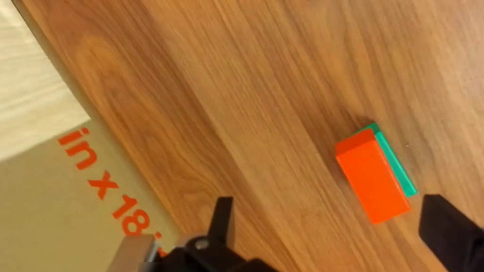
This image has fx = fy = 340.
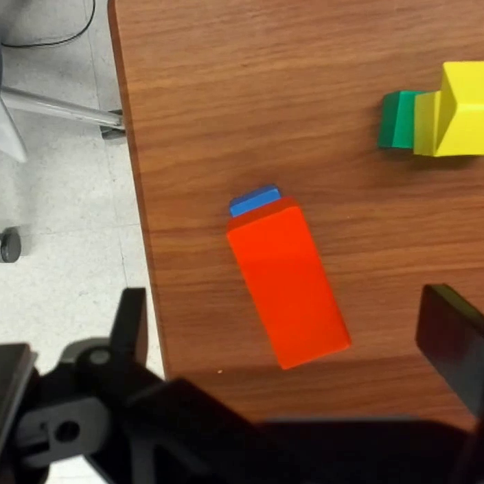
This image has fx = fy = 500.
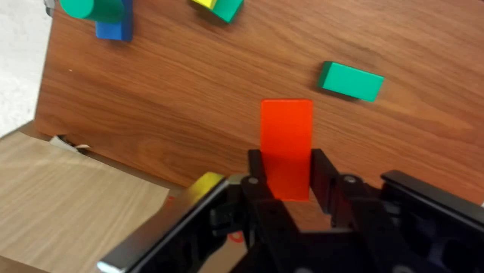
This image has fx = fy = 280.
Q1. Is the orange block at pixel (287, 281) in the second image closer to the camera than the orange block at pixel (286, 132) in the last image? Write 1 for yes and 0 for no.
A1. 0

